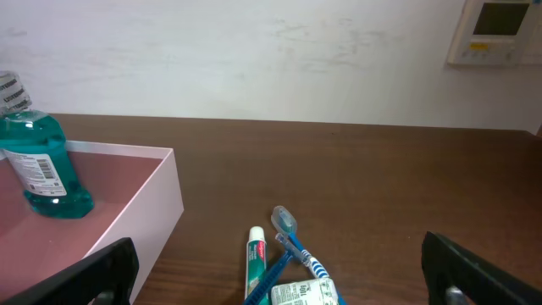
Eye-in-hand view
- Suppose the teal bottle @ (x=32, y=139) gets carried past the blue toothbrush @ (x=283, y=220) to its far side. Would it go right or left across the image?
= right
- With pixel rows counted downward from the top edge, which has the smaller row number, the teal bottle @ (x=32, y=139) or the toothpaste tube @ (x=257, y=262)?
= the teal bottle
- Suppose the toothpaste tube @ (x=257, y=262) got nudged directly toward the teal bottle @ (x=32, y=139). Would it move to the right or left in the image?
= left
